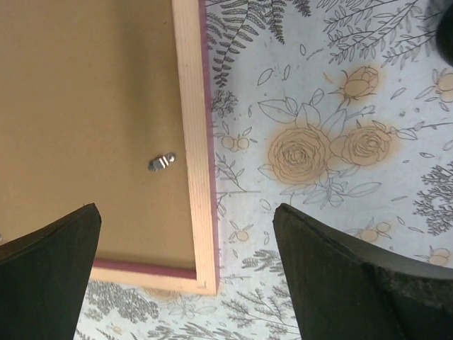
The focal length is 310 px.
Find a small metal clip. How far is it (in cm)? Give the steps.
Location: (158, 163)
Edge pixels: (147, 168), (174, 157)
Apparent size = √((174 - 147)² + (168 - 157)²) = 29 px
Physical size ≈ 2.2 cm
Distance from the camera = focal length × physical size / apparent size = 310 × 2.2 / 29 = 23.5 cm
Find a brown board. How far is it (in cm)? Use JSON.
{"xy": [33, 100], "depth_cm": 23.3}
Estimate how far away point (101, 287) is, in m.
0.308
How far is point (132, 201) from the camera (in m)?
0.247
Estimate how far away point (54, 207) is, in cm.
27.0
